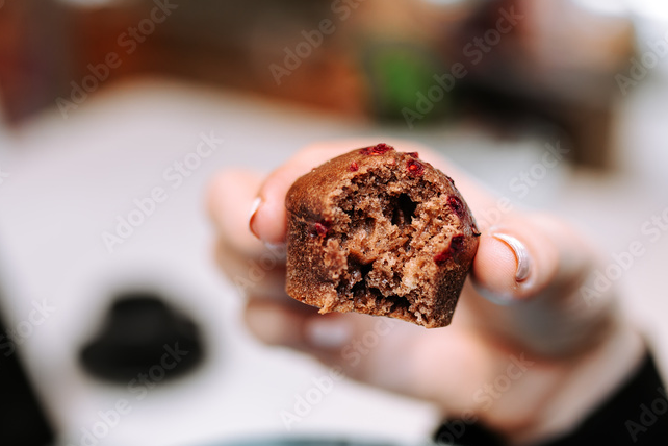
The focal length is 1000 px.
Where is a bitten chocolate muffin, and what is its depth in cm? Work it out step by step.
Location: (379, 238)
Edge pixels: (287, 211), (470, 263)
Apparent span = √((470 − 287)² + (263 − 211)²) = 190 px
Real span ≈ 4.7 cm
Distance = focal length × real span / apparent span = 1000 × 4.7 / 190 = 24.7 cm
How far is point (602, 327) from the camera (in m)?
0.329
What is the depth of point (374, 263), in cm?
25.2
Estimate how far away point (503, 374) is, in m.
0.330
